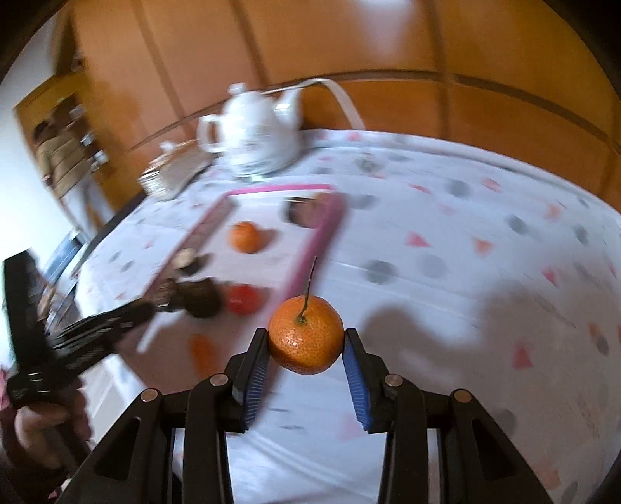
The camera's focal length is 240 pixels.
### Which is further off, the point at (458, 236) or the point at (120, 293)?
It would be the point at (120, 293).

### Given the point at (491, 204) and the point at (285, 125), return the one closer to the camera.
the point at (491, 204)

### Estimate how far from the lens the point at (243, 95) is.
The point at (243, 95) sits about 34.8cm away.

